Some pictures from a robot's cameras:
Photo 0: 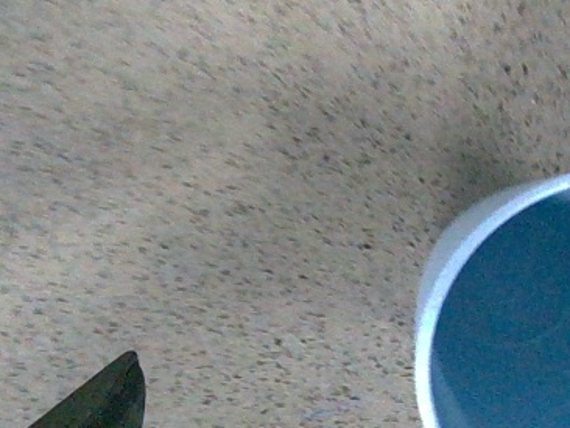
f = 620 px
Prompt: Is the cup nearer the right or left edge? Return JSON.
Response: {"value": "right"}

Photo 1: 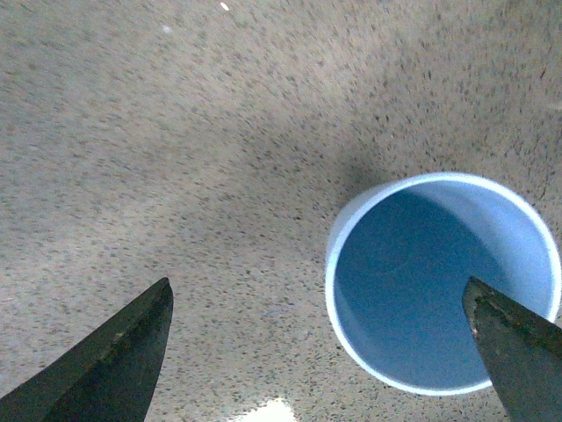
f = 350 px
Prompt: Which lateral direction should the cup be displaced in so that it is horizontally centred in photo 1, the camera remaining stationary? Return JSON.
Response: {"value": "left"}

